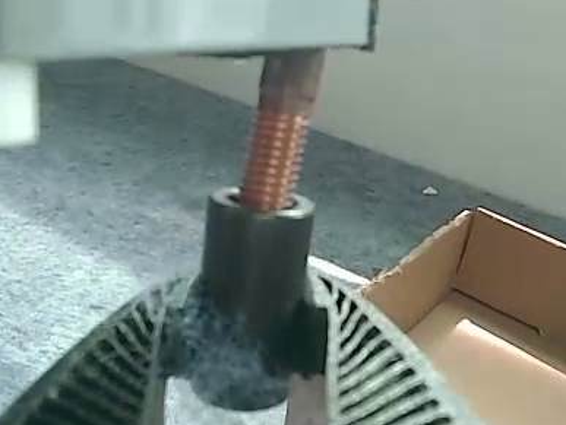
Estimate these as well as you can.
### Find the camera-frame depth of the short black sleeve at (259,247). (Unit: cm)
roughly 10.4 centimetres

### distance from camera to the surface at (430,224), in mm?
roughly 428 millimetres

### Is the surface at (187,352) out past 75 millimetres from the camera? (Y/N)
Y

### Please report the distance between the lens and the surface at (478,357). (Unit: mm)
roughly 323 millimetres

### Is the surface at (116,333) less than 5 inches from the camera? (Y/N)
Y

